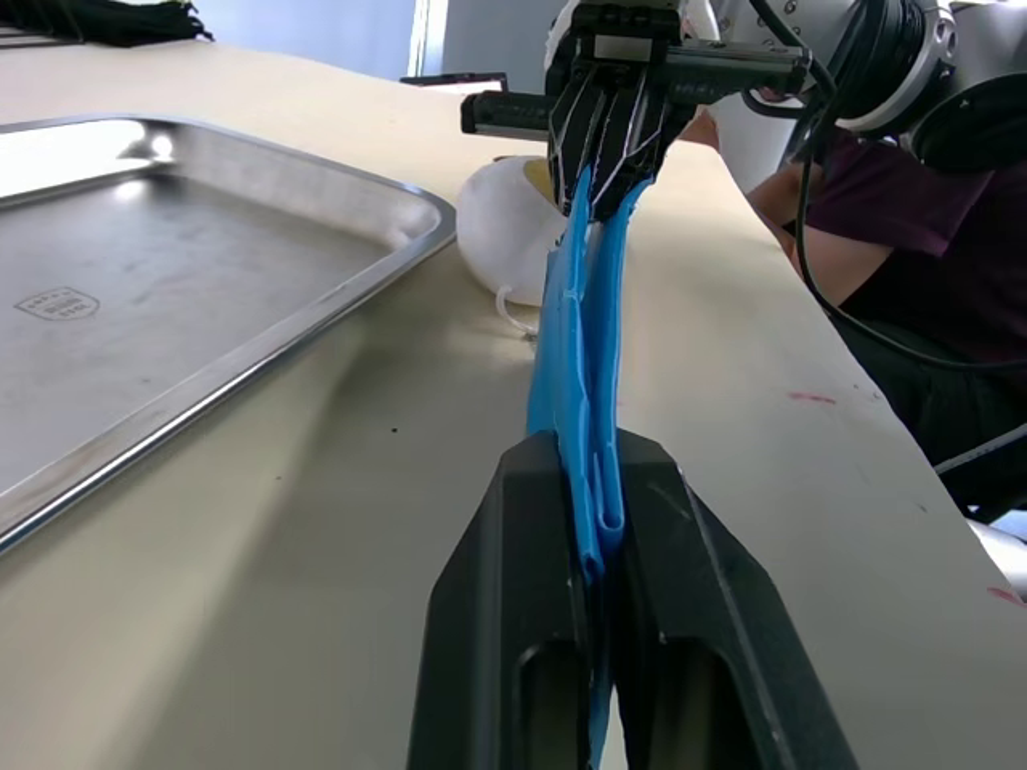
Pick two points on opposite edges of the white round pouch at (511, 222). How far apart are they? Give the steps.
Physical span ~ 7.0 cm
Edges: (511, 156), (511, 323)
Apparent span = 323 - 156 = 167 px
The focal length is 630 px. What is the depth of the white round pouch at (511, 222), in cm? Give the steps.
Depth = focal length * physical span / apparent span = 630 * 7.0 / 167 = 26.4 cm
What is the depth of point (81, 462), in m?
0.133
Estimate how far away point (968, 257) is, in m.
0.848
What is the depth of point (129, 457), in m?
0.138
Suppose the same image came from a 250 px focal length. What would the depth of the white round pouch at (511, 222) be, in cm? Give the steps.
Depth = focal length * physical span / apparent span = 250 * 7.0 / 167 = 10.5 cm
